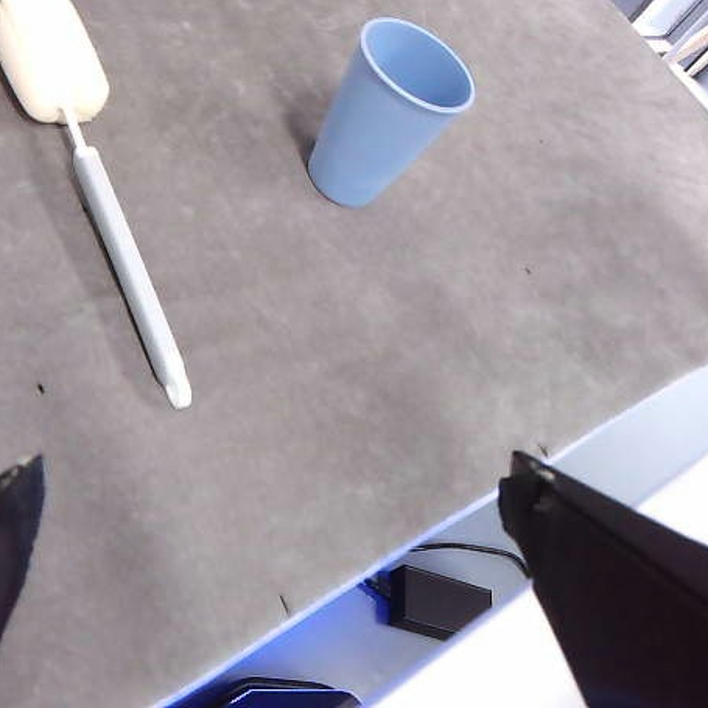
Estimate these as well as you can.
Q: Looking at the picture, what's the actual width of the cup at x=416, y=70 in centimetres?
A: approx. 7.0 cm
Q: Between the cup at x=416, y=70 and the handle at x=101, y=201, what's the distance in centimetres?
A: approx. 24.5 cm
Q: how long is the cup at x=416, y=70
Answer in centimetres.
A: approx. 12.6 cm
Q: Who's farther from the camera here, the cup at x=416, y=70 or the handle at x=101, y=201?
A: the cup
